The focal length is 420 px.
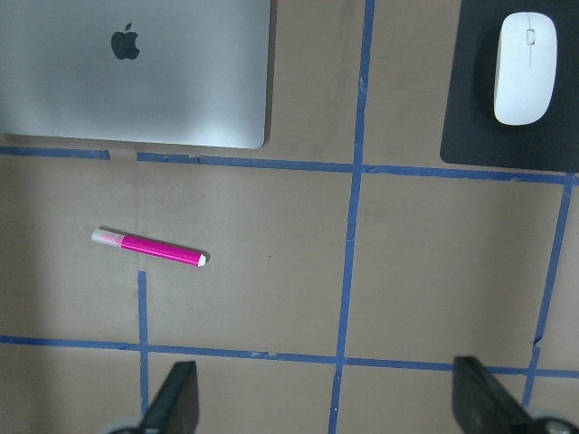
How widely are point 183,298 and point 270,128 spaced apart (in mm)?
225

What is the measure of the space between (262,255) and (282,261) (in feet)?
0.080

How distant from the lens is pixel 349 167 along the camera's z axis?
0.466m

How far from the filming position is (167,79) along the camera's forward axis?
1.458ft

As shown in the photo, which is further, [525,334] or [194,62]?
[525,334]

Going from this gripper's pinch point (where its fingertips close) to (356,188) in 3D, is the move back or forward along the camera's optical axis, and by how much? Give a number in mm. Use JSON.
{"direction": "forward", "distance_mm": 310}

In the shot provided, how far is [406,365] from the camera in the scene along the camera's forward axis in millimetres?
515

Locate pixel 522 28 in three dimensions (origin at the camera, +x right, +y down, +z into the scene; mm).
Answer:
(229, -188, 414)

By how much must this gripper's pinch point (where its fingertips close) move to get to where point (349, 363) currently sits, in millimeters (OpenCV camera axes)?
(60, 120, 356)

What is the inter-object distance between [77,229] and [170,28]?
0.809ft

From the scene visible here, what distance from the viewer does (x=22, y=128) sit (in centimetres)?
45.7

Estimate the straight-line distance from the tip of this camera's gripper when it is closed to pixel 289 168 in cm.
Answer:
32.6

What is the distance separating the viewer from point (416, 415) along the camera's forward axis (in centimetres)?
52.9

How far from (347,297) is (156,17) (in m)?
0.371

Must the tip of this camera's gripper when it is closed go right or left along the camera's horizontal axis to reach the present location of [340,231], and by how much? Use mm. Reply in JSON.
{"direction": "right", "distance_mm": 45}

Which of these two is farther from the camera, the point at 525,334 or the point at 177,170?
the point at 525,334

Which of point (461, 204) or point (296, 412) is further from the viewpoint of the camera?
point (296, 412)

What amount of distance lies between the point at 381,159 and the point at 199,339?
11.92 inches

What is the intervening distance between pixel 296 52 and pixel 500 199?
0.277 meters

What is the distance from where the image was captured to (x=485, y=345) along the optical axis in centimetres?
50.9

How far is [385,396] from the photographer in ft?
1.721

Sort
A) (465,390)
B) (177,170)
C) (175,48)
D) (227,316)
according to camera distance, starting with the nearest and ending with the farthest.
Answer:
1. (465,390)
2. (175,48)
3. (177,170)
4. (227,316)

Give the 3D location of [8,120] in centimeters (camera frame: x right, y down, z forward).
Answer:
(-30.7, -10.7, 45.5)

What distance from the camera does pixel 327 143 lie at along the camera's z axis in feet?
1.509

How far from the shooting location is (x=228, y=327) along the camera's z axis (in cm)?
50.8

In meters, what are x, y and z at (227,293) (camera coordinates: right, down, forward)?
(-0.075, 0.089, 0.499)

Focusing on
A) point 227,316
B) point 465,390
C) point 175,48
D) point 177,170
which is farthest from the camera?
point 227,316
